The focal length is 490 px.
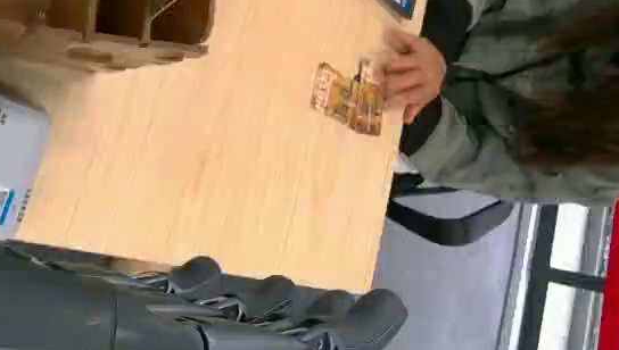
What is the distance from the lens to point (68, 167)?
12.68 inches

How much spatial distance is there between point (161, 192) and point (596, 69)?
589mm

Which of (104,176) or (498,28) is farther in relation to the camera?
(498,28)

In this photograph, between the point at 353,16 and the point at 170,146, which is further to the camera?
the point at 353,16

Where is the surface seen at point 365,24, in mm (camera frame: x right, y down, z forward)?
(66, -181, 595)

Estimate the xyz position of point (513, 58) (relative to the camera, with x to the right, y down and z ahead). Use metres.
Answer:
(0.290, -0.168, 0.735)

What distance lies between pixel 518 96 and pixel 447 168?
14.1cm

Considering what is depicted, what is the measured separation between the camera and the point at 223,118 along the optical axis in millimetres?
431

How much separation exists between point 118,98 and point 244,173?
0.145m

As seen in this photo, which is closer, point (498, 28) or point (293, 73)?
point (293, 73)

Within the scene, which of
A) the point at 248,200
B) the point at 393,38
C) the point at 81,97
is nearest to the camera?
the point at 81,97

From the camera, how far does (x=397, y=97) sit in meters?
0.641

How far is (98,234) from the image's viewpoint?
0.344 meters

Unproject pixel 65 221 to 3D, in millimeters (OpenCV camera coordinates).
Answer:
(-168, 32, 323)

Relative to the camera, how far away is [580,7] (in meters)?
0.689

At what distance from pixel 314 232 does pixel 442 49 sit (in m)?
0.362

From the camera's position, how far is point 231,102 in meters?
0.438

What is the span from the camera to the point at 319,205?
552 millimetres

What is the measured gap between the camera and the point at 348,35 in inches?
22.43

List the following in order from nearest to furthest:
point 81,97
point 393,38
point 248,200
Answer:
1. point 81,97
2. point 248,200
3. point 393,38

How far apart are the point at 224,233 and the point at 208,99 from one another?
0.400 feet

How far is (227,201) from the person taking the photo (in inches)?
17.41

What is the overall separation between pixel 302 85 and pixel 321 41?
58 millimetres
